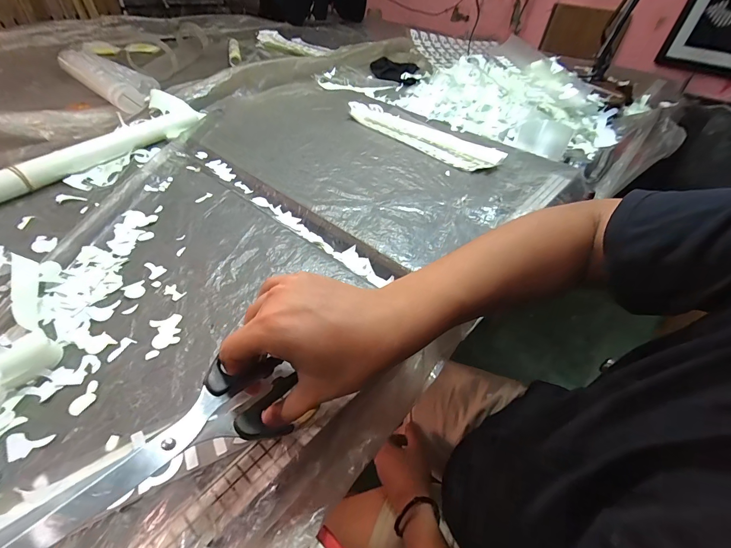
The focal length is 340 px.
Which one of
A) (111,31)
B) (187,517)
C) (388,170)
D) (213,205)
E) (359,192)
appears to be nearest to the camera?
(187,517)

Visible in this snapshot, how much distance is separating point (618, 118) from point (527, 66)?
243 mm

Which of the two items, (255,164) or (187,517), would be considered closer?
(187,517)

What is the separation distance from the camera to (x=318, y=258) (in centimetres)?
40.8

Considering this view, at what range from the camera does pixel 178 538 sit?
21.5 centimetres

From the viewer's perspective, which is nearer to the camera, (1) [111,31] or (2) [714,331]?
(2) [714,331]

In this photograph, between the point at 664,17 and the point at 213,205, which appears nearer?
the point at 213,205

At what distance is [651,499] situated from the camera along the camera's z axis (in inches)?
8.36

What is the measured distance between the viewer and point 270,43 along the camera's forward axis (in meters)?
1.135

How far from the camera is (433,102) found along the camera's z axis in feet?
2.712

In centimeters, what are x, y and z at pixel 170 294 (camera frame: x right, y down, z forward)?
(-20.1, 2.2, 35.3)

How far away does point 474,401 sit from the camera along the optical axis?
0.565 metres

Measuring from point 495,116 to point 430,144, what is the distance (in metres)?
0.207

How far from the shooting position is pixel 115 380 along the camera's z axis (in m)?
0.287

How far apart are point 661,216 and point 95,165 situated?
2.279 ft

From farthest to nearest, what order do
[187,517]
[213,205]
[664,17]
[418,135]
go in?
[664,17] > [418,135] > [213,205] > [187,517]

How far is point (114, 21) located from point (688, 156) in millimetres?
2159

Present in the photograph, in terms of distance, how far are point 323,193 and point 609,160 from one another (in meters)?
0.570

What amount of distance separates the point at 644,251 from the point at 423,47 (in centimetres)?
115.7

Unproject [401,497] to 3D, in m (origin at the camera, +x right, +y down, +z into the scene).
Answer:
(0.051, 0.319, 0.488)

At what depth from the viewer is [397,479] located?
504 mm

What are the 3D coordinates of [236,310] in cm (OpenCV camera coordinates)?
(-13.1, 3.7, 34.6)

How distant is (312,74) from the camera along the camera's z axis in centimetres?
88.7
